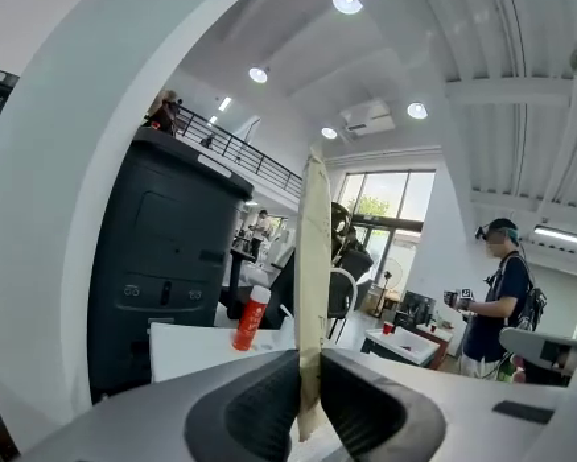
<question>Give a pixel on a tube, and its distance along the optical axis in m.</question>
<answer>column 312, row 272, 0.11 m</answer>
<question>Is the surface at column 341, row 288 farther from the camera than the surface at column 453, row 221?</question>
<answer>No</answer>
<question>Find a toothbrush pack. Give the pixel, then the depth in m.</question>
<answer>I can't spot any toothbrush pack.</answer>
